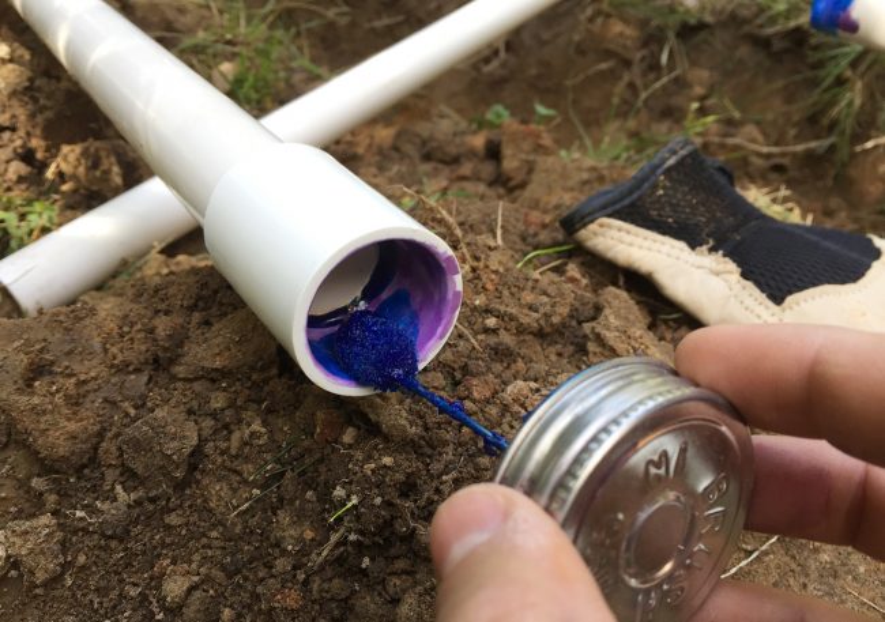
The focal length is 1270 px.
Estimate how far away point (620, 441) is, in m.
0.25
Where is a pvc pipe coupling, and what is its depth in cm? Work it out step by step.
Location: (326, 255)
Endpoints: (217, 187), (451, 331)
Size in pixels = sqrt((451 - 217)^2 + (331 - 187)^2) = 275 px
Physical size: about 6.3 cm
Distance = focal length * physical size / size in pixels = 1270 * 6.3 / 275 = 29.1 cm
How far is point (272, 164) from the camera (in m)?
0.29
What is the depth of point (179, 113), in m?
0.32
